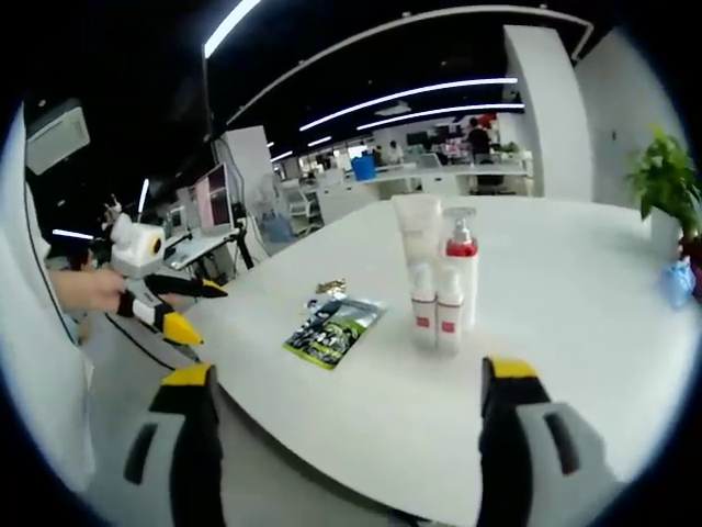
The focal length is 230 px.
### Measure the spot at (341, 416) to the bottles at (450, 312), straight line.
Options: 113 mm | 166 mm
166 mm

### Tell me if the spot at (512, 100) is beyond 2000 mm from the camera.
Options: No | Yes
Yes

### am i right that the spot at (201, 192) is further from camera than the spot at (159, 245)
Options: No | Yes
Yes

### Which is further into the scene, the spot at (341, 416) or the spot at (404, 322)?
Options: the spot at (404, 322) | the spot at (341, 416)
the spot at (404, 322)

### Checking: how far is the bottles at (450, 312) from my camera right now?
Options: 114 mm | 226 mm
226 mm

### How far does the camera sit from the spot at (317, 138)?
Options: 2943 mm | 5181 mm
5181 mm

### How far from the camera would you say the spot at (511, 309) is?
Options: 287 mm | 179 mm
287 mm

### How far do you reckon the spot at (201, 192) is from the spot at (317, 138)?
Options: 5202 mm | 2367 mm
5202 mm

